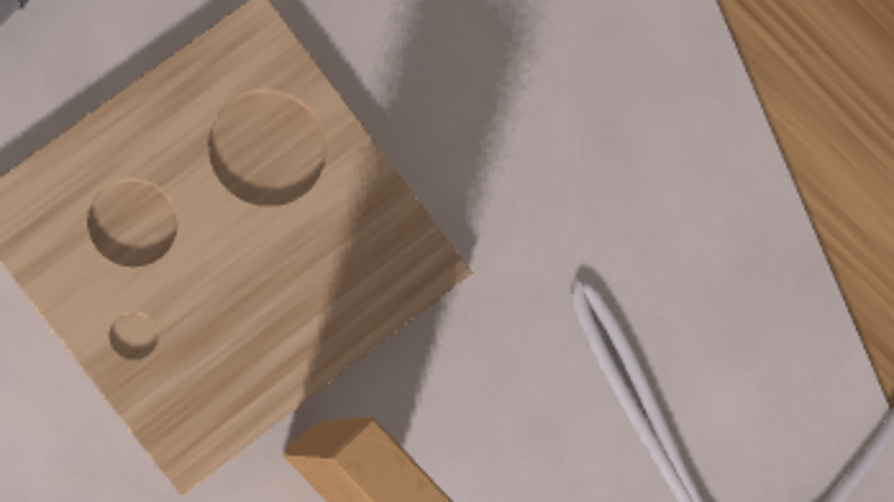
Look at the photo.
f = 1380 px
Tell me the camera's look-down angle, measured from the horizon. 75 degrees.
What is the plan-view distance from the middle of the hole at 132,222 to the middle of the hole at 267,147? 1.9 in.
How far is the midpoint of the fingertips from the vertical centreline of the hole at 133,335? 3.6 in.
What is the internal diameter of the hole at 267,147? 1.5 in.
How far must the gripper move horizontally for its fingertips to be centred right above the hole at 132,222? 4.9 in.
